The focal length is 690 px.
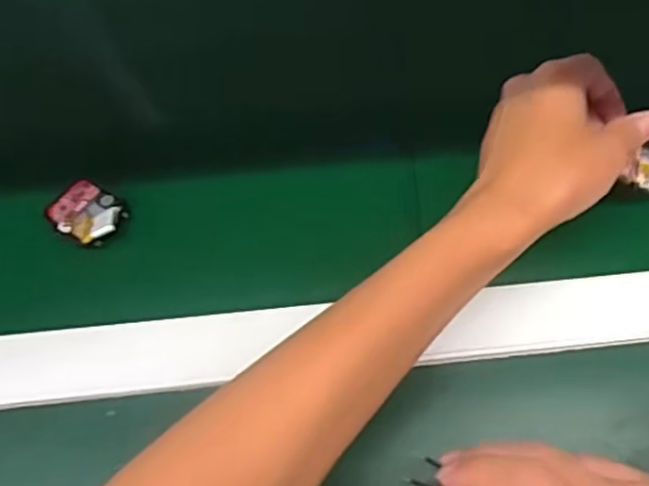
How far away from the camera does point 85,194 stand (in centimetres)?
47.9

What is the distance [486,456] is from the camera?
0.305m

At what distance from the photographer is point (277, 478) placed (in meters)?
0.294

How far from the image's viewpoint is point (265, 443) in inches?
11.35

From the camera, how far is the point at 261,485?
0.950 ft
